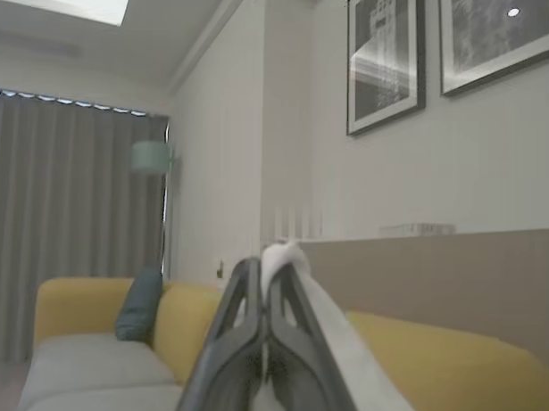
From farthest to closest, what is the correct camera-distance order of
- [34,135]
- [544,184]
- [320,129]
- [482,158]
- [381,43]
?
[34,135] > [320,129] > [381,43] > [482,158] > [544,184]

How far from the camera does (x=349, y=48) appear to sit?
6.418 ft

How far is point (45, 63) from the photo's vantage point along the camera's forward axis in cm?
355.3

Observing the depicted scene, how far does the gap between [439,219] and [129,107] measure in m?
3.124

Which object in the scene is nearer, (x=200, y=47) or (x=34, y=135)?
(x=200, y=47)

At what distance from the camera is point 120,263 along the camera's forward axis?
11.953 ft

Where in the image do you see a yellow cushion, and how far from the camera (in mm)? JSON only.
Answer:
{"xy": [456, 392], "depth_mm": 669}

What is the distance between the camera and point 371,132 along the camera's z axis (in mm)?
1809

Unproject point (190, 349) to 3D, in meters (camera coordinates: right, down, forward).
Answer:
(-0.341, 0.589, 1.731)

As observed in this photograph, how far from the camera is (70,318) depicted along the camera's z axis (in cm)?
256.0

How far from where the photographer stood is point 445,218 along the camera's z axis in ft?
4.687

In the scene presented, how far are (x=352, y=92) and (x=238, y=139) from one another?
71.7cm

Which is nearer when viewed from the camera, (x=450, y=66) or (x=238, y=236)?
(x=450, y=66)

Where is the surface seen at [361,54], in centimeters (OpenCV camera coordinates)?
(36.3, -62.8, 186.6)

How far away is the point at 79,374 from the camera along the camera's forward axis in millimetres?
1588

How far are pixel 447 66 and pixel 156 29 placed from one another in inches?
89.38

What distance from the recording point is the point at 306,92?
7.361ft

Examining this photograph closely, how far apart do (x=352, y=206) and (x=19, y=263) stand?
2752 millimetres
